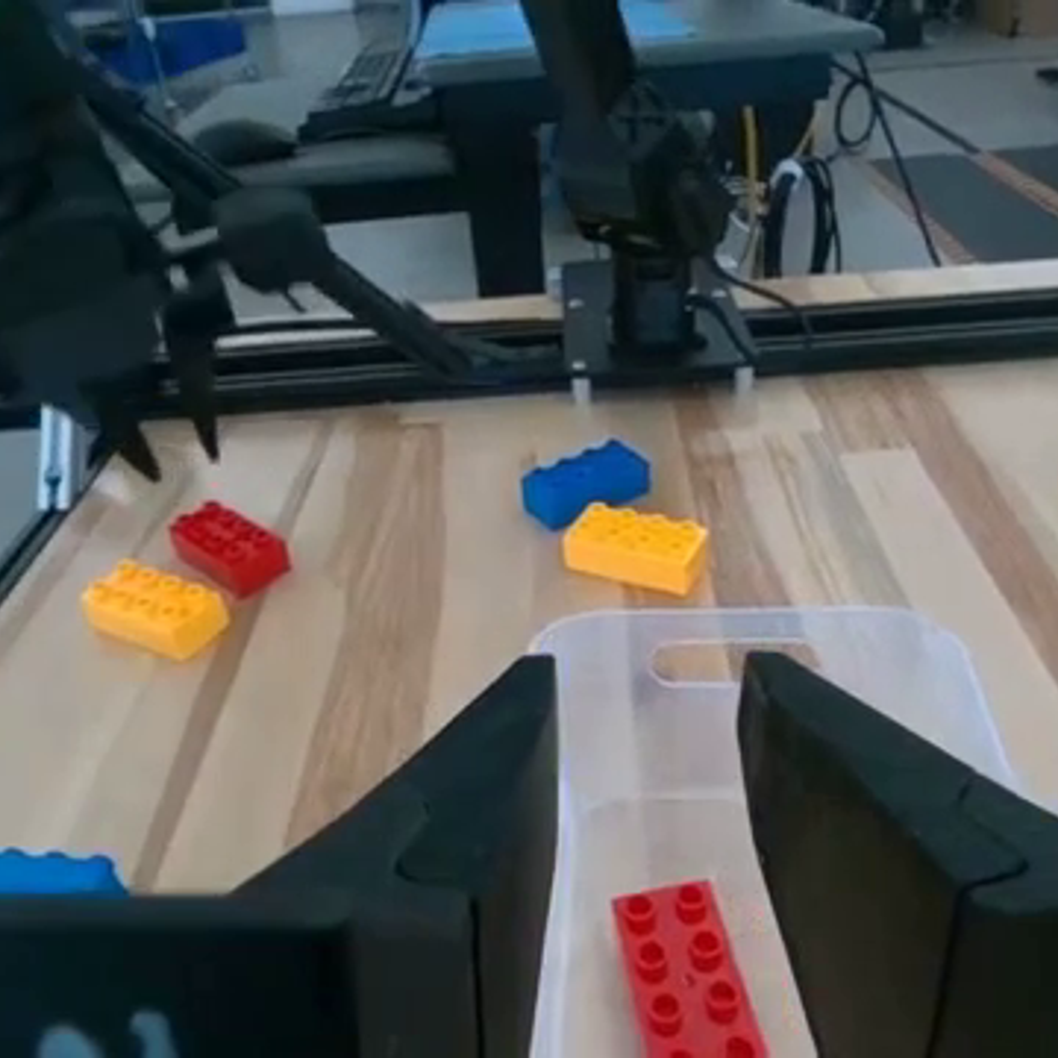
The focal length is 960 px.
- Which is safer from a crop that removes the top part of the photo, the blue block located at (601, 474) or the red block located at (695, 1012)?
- the red block
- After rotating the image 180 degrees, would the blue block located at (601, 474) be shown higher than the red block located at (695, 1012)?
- no
